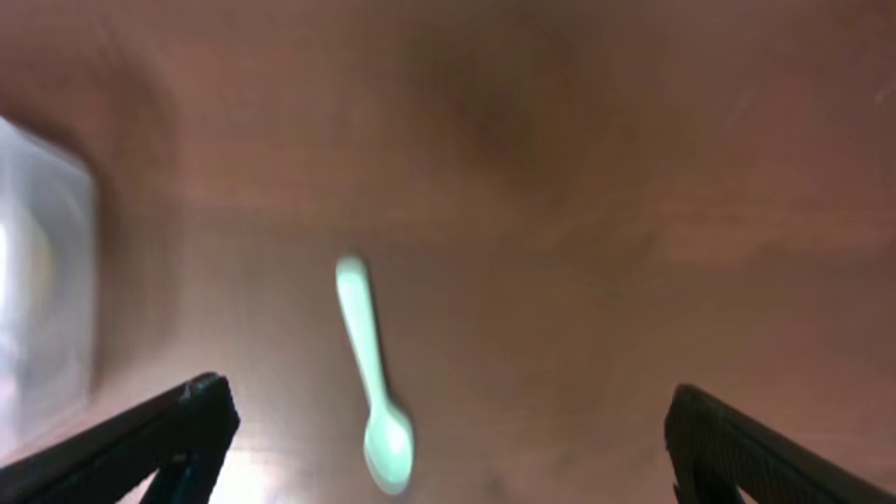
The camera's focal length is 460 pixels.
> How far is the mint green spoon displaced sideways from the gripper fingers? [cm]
left 4.3 centimetres
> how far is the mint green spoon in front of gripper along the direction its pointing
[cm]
17.5 centimetres
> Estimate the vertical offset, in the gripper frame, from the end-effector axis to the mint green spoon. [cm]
down 19.1 centimetres
